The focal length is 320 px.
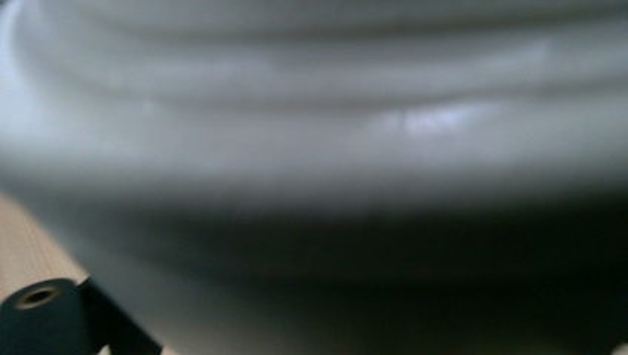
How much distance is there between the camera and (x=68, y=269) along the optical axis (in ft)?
0.608

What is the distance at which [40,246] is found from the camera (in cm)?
20.2

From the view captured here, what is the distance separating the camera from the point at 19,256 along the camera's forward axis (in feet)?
0.646

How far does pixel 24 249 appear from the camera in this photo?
0.201m
